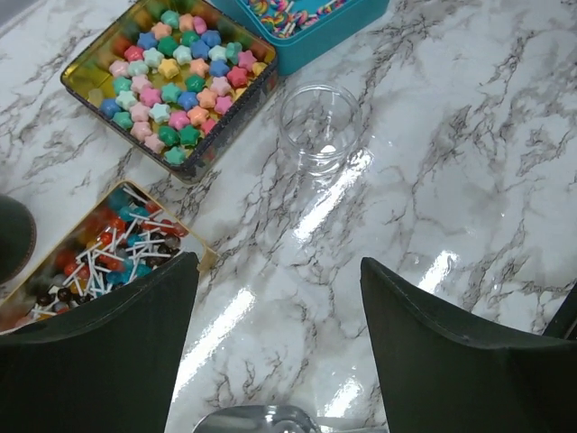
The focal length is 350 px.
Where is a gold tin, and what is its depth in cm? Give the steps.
Location: (87, 76)
Opposite edges: (112, 23), (243, 127)
Span in pixels = sqrt((243 - 112)^2 + (127 - 23)^2) = 167 px
Real span: about 18.7 cm
Depth = focal length * real span / span in pixels = 350 * 18.7 / 167 = 39.2 cm
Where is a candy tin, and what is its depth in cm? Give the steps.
Location: (175, 76)
Opposite edges: (112, 23), (242, 127)
Span in pixels = sqrt((242 - 112)^2 + (127 - 23)^2) = 166 px
Real span: about 18.6 cm
Depth = focal length * real span / span in pixels = 350 * 18.6 / 166 = 39.2 cm
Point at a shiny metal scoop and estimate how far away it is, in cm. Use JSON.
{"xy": [239, 419], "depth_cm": 34.0}
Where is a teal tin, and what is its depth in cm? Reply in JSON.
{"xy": [297, 50], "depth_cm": 39.4}
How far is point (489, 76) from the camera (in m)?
0.43
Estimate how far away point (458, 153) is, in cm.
40.9
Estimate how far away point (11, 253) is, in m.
0.35
